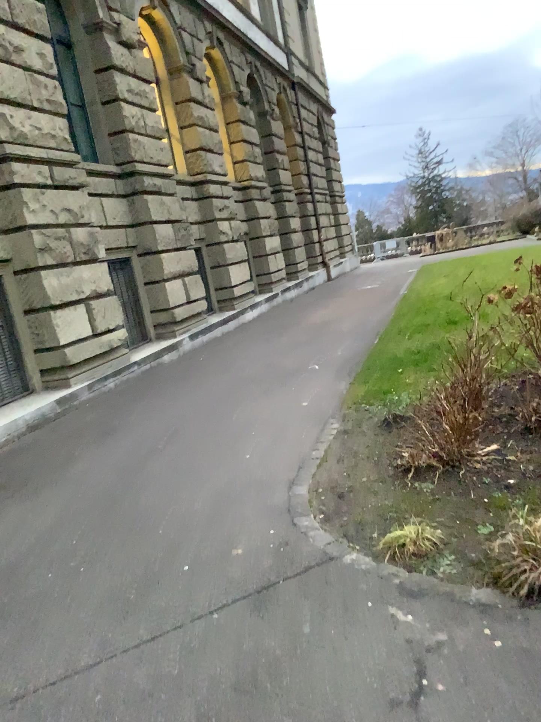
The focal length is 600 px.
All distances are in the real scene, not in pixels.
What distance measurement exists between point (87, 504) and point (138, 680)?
2.05m

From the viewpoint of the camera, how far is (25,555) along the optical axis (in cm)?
356

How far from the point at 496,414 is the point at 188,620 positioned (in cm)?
234

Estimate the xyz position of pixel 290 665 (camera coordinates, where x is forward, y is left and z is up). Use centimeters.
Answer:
(223, -8, -116)

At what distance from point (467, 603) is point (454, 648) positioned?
0.27 metres

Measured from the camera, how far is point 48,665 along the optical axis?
8.13ft

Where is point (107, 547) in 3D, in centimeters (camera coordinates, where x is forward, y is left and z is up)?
(351, 95, -113)

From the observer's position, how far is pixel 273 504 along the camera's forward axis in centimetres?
372

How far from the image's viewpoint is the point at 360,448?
4406 mm

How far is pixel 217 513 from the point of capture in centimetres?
372

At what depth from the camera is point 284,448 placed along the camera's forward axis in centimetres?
475

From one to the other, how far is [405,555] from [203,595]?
3.20 ft

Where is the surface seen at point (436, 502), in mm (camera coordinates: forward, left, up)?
(3309, -924, -821)

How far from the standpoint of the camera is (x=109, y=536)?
12.0ft

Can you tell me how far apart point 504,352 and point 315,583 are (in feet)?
7.72

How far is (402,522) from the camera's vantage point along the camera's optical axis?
3.17 meters

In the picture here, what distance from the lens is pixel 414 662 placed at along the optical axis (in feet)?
7.01
